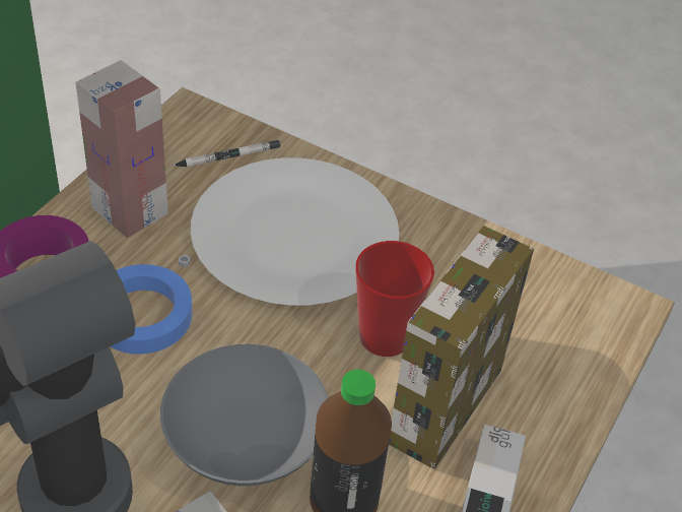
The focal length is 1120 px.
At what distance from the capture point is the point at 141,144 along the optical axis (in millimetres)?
1283

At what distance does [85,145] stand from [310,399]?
1.344 feet

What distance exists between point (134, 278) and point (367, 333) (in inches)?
10.92

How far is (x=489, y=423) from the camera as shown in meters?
1.206

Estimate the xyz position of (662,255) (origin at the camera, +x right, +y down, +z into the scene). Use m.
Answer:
(0.686, -0.001, 2.399)

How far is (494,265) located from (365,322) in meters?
0.192

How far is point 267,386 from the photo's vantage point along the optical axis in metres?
1.203

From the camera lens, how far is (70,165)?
8.115 ft

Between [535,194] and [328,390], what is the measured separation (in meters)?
1.389

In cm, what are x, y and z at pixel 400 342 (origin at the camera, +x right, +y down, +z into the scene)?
(6.6, 9.6, 124.2)

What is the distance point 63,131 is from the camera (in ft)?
8.363

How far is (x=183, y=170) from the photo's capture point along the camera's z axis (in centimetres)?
145.1

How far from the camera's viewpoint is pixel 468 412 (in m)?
1.189

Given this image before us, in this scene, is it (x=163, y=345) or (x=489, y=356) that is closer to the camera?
(x=489, y=356)

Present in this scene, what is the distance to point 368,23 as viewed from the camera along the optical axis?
2.921 m

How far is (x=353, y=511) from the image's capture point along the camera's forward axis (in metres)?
1.083

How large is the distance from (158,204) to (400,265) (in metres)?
0.322

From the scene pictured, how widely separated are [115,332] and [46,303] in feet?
0.194

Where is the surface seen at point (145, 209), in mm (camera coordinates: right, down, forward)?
(-236, -56, 1355)
